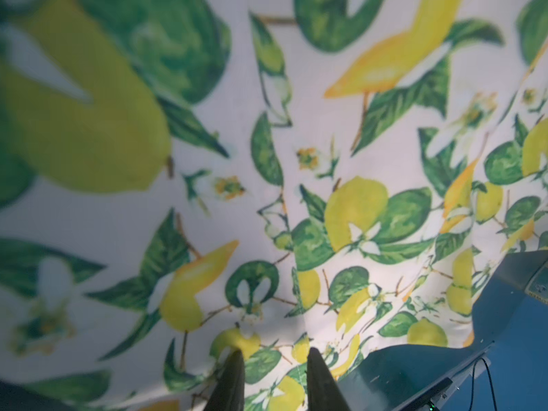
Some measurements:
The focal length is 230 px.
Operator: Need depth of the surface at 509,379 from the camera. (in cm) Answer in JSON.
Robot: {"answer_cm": 47.7}
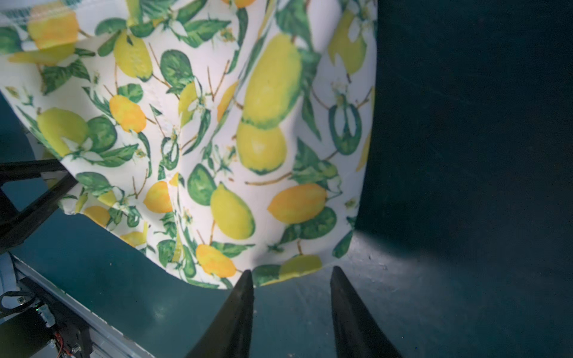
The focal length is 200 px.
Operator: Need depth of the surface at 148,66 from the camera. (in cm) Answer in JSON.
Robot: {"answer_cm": 12.5}
